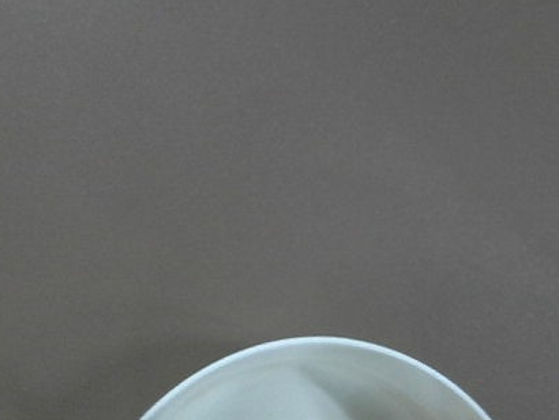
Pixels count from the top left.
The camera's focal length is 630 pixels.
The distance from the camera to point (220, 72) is 21.0 centimeters.
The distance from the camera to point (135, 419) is 19.3 centimeters.
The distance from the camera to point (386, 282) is 21.0 centimeters.
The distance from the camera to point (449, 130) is 22.0 centimeters.
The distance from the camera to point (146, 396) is 19.5 centimeters.
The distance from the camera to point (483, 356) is 21.2 centimeters.
